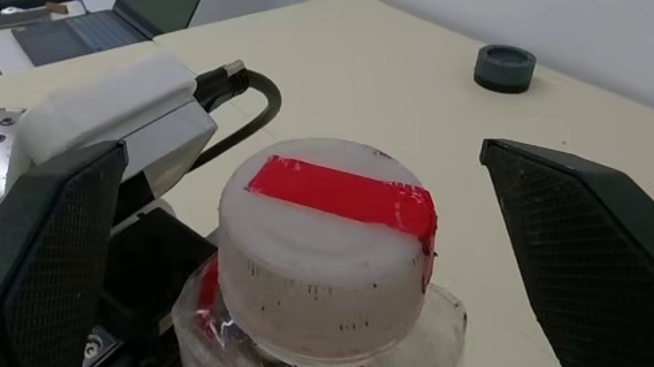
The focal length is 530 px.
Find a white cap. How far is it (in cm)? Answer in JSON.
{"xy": [326, 288], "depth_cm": 7.6}
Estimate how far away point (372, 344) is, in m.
0.084
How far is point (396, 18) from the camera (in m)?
0.798
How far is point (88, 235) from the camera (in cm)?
8.2
